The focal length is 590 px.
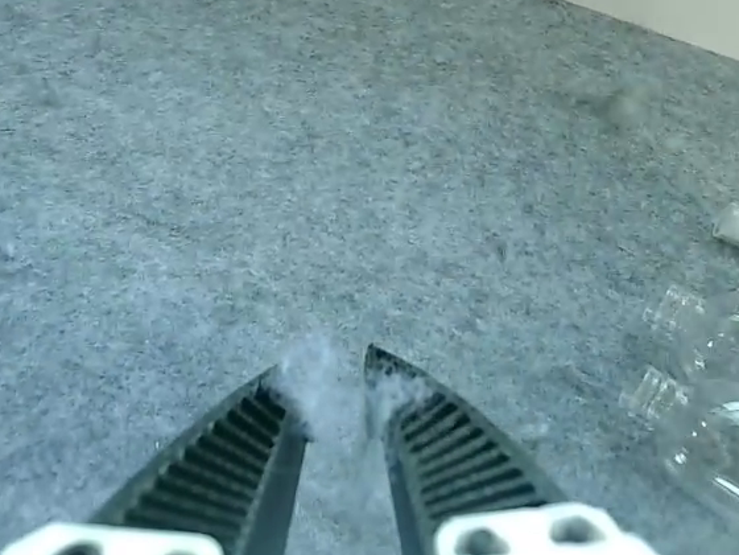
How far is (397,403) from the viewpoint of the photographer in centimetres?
11.4

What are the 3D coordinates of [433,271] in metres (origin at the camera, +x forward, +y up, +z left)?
(0.246, 0.002, -0.026)

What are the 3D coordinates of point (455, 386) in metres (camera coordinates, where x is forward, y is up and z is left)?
(0.217, -0.039, -0.031)

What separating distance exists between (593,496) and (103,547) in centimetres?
17.2

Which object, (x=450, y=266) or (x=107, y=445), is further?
(x=450, y=266)

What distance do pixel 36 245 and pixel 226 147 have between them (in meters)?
0.09

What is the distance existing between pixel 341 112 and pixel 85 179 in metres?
0.12

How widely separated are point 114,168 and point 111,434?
0.386ft

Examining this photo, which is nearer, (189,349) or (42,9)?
(189,349)

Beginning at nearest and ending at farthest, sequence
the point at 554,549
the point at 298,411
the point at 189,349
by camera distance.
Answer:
the point at 554,549 → the point at 298,411 → the point at 189,349

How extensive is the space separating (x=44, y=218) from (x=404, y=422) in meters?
0.19

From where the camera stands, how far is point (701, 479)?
21.2 cm

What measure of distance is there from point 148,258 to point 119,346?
1.53 inches

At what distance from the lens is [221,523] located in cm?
8.5

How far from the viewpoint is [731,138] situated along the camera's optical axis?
335 millimetres

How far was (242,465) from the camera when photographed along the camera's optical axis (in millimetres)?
96

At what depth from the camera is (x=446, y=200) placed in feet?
0.89

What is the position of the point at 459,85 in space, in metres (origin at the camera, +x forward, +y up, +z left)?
(0.325, 0.105, -0.049)

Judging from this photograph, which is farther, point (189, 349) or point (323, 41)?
point (323, 41)

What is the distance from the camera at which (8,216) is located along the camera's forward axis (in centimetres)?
22.8

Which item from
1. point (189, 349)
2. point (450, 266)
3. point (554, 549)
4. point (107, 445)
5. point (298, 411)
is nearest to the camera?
point (554, 549)

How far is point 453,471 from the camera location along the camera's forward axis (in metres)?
0.10

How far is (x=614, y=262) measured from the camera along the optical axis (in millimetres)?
266
